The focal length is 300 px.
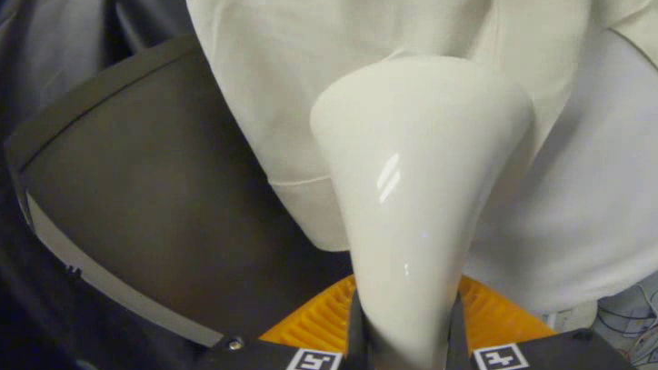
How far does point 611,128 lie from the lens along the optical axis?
112 millimetres

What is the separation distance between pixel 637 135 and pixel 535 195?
0.087m

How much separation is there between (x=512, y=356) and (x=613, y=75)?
0.167 m

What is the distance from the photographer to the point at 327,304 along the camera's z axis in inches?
4.61

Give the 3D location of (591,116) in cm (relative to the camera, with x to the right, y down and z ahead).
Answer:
(14.3, -4.1, 11.4)

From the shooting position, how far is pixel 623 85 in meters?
0.095

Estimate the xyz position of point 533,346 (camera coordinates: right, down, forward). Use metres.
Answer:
(0.051, 0.055, 0.057)

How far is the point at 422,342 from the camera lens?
0.313 feet

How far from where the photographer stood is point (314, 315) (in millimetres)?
108

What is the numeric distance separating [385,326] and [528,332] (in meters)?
0.052

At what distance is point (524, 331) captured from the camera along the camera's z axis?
0.073 meters

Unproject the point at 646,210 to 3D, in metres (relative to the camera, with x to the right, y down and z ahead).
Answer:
(0.225, 0.032, 0.124)

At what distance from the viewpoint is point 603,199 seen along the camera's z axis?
0.134m

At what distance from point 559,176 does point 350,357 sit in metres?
0.159

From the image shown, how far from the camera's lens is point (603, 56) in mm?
92

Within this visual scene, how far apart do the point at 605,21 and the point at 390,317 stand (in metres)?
0.193

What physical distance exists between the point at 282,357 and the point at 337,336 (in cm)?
2.7

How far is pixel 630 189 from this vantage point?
0.125 metres
